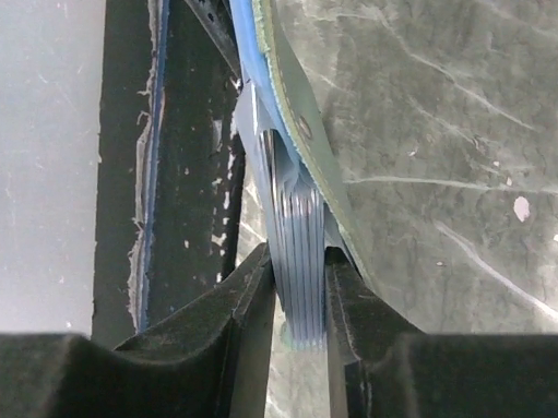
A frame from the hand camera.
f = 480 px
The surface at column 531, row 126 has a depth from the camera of 159 mm.
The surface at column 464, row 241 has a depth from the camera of 177 mm.
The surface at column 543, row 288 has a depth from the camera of 161 mm.
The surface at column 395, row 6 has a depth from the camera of 187 mm.
